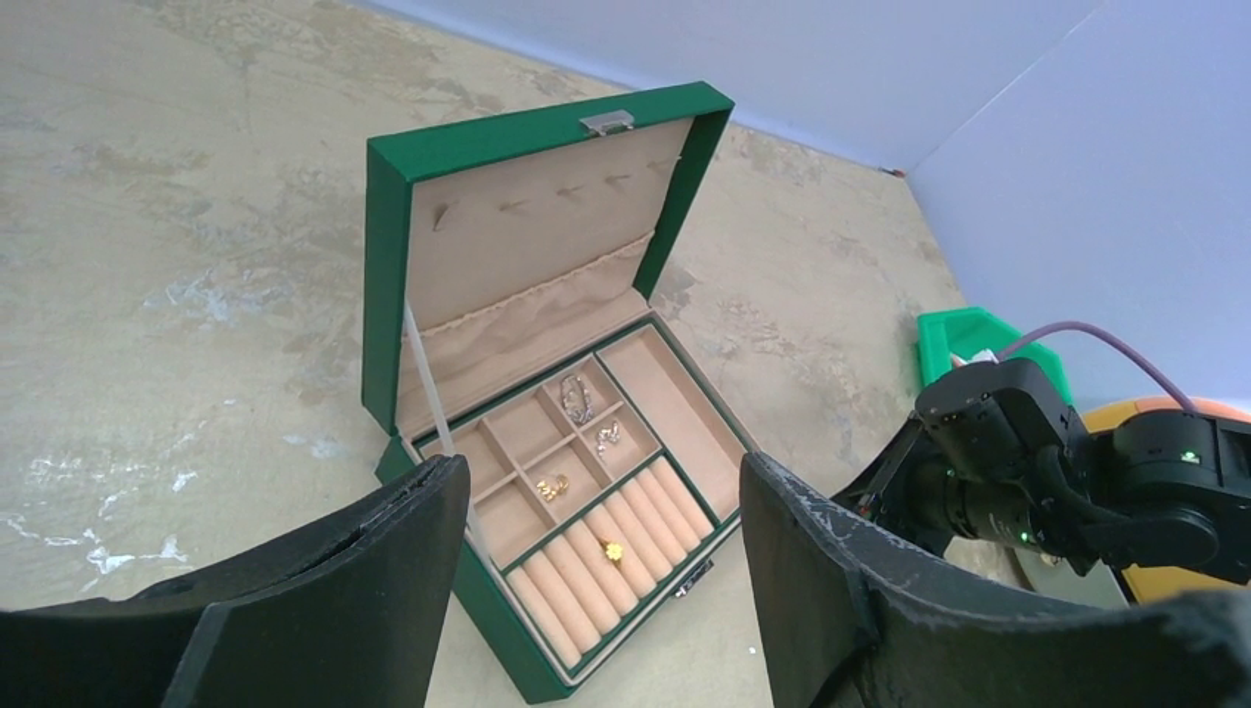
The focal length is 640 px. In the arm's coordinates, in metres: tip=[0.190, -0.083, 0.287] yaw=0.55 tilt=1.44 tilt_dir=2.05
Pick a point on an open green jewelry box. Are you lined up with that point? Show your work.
Open green jewelry box: pixel (590, 487)
Going straight down, the gripper lands at: (391, 650)
Offset right in the picture ≈ 0.099 m
Offset up in the picture ≈ 0.101 m
Picture right, in the arm's axes = (cos(yaw), sin(yaw)) = (cos(0.55), sin(0.55)) = (0.853, 0.523)
Picture up, in the arm's axes = (-sin(yaw), cos(yaw)) = (-0.523, 0.853)
Move = offset right · picture right + offset up · picture up = 0.099 · (0.853, 0.523) + 0.101 · (-0.523, 0.853) = (0.032, 0.138) m
Goal = tip + move = (0.190, -0.083) + (0.032, 0.138) = (0.222, 0.055) m
Distance to move = √(0.032² + 0.138²) = 0.142 m
Lined up (within 0.02 m)? 0.142 ≥ 0.02, so no
